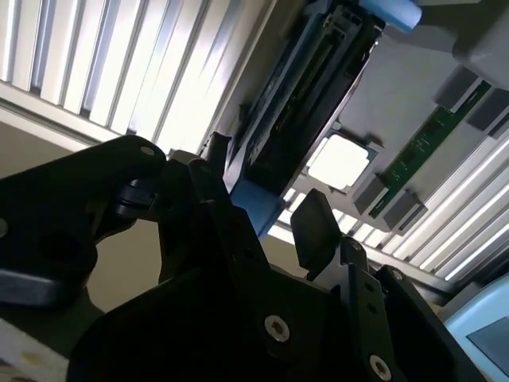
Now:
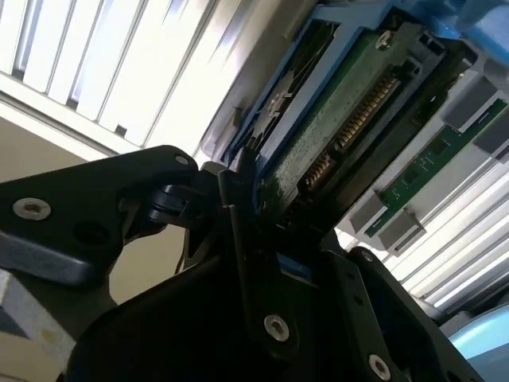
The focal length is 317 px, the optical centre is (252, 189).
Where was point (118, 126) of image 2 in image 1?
[128, 130]
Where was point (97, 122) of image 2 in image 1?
[109, 127]
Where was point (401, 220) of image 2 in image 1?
[403, 200]
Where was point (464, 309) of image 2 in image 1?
[475, 280]
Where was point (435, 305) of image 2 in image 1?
[446, 278]
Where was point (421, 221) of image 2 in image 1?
[422, 200]
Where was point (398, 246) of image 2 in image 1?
[402, 225]
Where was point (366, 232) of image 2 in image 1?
[370, 214]
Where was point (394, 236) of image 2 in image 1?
[397, 216]
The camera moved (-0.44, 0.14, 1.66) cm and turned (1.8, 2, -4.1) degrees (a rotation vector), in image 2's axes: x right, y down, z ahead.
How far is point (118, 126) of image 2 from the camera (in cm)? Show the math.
Same point in image 1: (128, 130)
Lens distortion: small
Without the rotation = (128, 130) rotated by (-1.8, -2, 4.1) degrees = (120, 130)
Disparity in y = 130 - 126 = 4 px, too small to triangulate
Depth by eye ≈ 25.8 cm
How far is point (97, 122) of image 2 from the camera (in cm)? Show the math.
Same point in image 1: (109, 127)
Lens distortion: small
Without the rotation = (109, 127) rotated by (-1.8, -2, 4.1) degrees = (101, 126)
Disparity in x = 101 - 97 = 4 px, too small to triangulate
Depth by eye ≈ 25.5 cm
